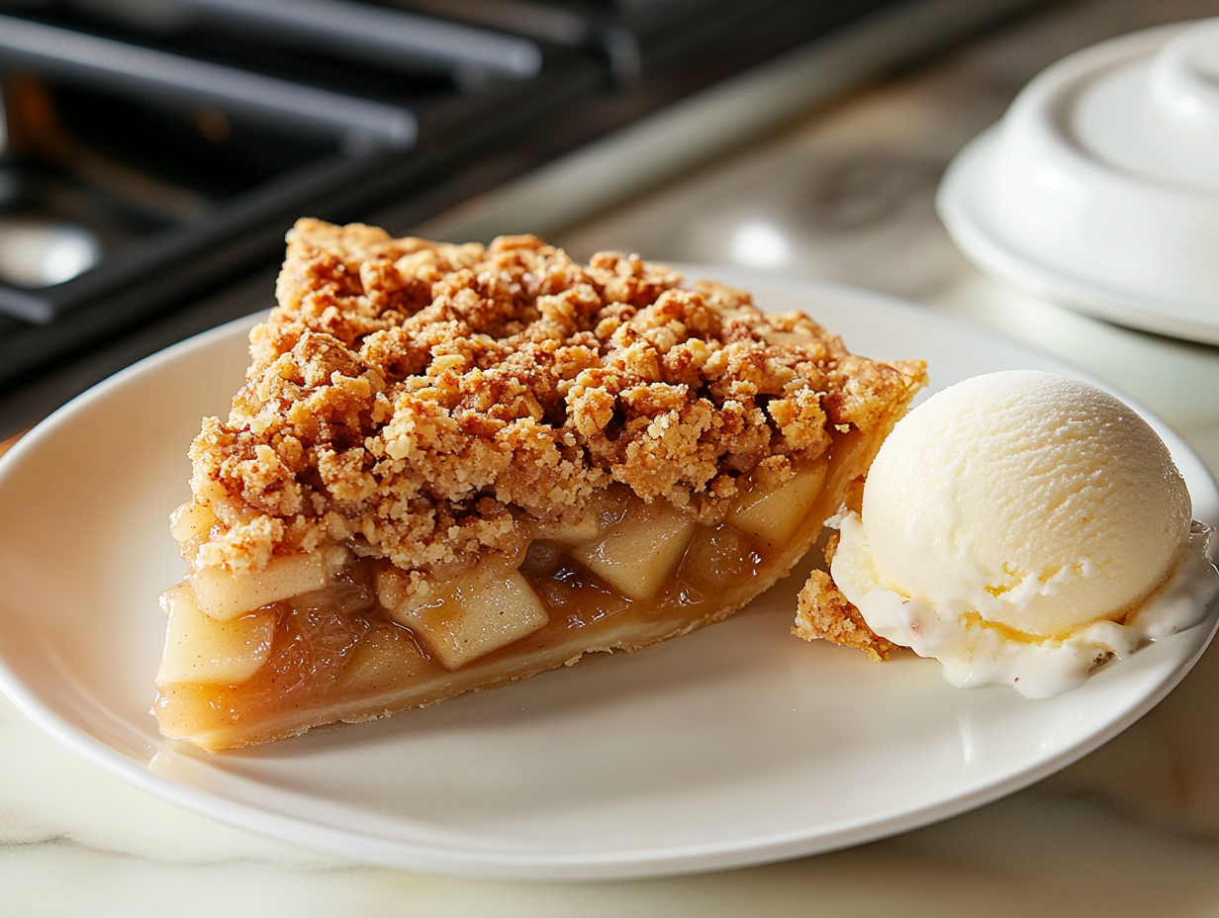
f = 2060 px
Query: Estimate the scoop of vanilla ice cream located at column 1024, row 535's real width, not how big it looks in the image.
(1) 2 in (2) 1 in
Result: (1) 2 in
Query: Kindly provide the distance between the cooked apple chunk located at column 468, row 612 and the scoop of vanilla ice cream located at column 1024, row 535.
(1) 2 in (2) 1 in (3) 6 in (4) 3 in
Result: (4) 3 in
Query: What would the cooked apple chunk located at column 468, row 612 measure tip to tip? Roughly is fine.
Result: 1 in.
